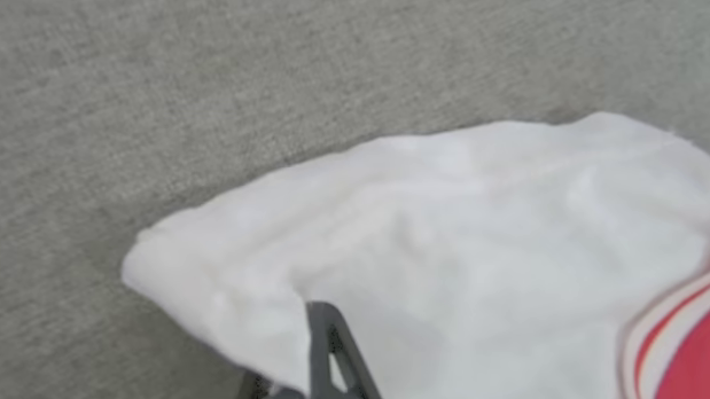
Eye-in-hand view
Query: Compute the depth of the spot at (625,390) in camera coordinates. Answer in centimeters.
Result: About 14.8 centimeters.
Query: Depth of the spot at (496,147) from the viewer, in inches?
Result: Looks like 5.9 inches.
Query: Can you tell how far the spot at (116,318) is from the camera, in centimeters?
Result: About 10.6 centimeters.
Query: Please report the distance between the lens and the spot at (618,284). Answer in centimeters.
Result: Estimated at 15.5 centimeters.
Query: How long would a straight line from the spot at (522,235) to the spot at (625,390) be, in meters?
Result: About 0.049 meters apart.
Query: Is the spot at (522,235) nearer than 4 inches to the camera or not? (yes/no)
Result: no
